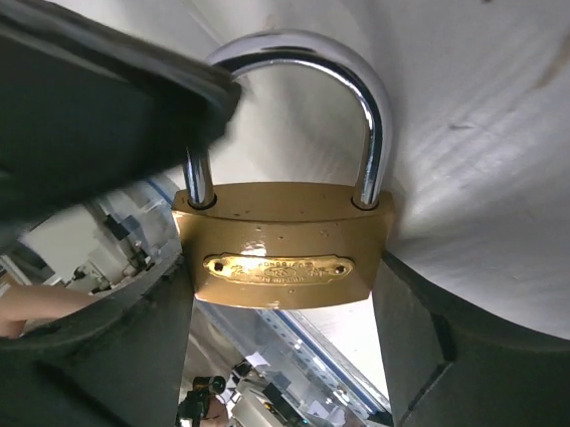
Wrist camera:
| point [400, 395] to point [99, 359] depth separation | 3.9 cm |
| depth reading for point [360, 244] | 11.9 cm |
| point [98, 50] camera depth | 5.5 cm |
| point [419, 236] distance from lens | 12.3 cm |
